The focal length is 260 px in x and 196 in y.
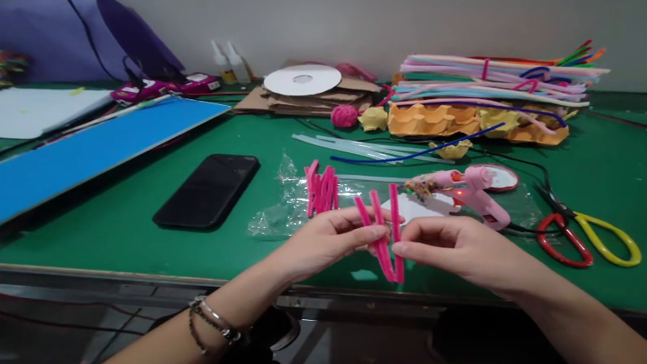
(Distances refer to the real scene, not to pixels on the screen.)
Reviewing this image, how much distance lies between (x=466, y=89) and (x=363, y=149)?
22.7 cm

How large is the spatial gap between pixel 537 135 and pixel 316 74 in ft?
1.413

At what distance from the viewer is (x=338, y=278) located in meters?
0.257

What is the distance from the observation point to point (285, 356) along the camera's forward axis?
76.5 centimetres

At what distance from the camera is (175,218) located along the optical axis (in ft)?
1.101

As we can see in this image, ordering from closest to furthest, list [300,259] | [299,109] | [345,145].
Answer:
1. [300,259]
2. [345,145]
3. [299,109]

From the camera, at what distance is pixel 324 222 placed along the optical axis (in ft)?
0.719

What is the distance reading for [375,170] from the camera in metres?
0.394

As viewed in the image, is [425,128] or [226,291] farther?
[425,128]

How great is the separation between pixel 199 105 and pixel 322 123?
24.8cm

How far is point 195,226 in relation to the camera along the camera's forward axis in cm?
32.7

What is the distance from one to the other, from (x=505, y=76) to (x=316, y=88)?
329mm

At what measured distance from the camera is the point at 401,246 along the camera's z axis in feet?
0.601

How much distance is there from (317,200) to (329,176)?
5.4 cm

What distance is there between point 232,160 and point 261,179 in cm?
6.4

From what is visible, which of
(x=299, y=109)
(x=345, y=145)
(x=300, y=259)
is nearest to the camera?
(x=300, y=259)

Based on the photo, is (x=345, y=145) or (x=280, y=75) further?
(x=280, y=75)

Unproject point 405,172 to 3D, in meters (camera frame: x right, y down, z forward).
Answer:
(0.127, -0.018, 0.387)

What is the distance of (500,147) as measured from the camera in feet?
1.363

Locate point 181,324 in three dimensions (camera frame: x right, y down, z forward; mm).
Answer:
(-103, 140, 191)

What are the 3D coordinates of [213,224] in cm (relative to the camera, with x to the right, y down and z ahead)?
(-13.1, 7.0, 32.8)

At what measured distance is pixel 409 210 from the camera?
1.060ft
